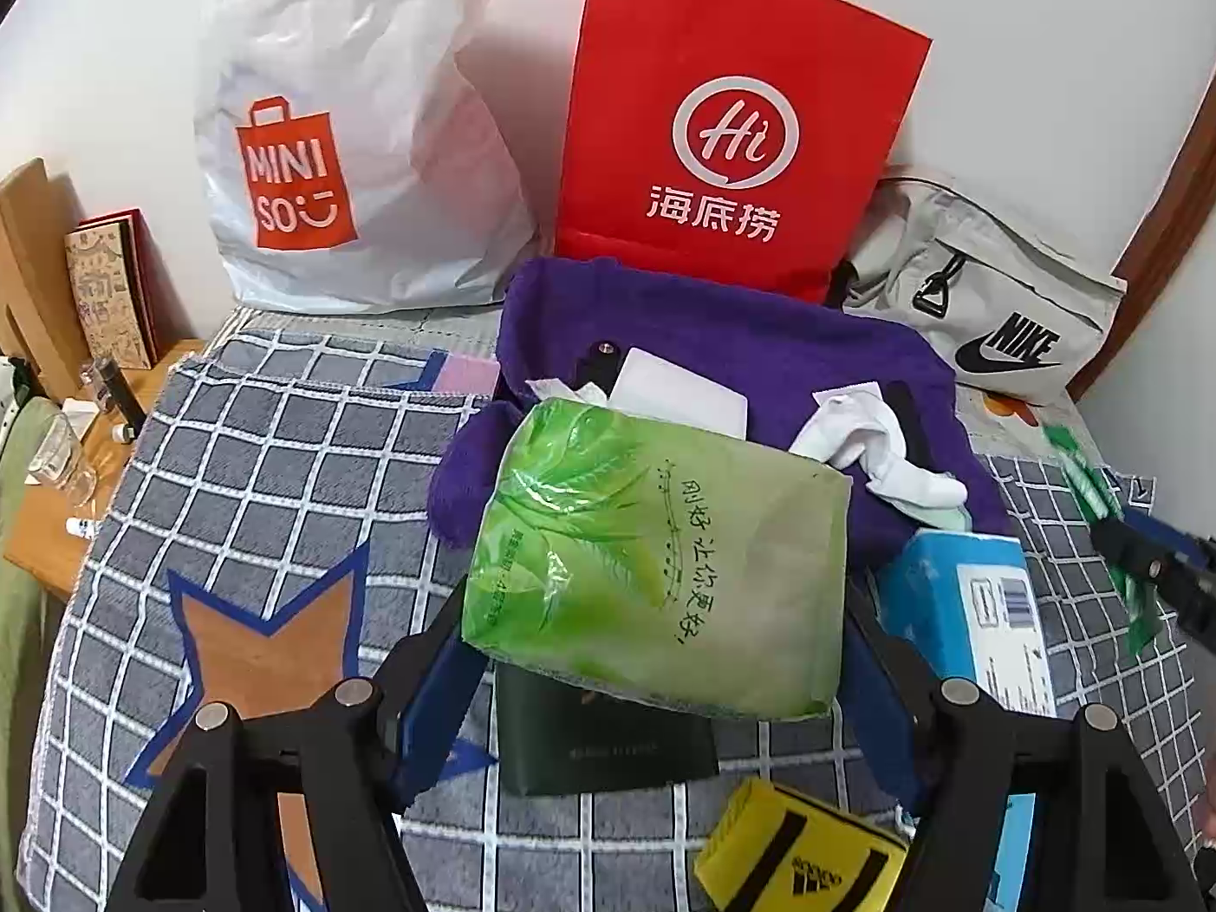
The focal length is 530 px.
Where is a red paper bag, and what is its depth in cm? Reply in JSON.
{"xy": [738, 104], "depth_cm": 29.5}
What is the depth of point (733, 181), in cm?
34.0
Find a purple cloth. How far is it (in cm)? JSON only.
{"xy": [772, 347], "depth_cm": 41.4}
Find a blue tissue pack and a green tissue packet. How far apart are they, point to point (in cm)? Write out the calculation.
Blue tissue pack: pixel (959, 593), depth: about 24.0 cm
Green tissue packet: pixel (671, 565), depth: about 9.5 cm
Offset across the image: about 16.6 cm
Depth offset = 24.0 - 9.5 = 14.5 cm
Distance = sqrt(offset across the image^2 + depth offset^2) = sqrt(16.6^2 + 14.5^2) = 22.0 cm
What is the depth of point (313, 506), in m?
0.25
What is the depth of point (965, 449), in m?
0.36
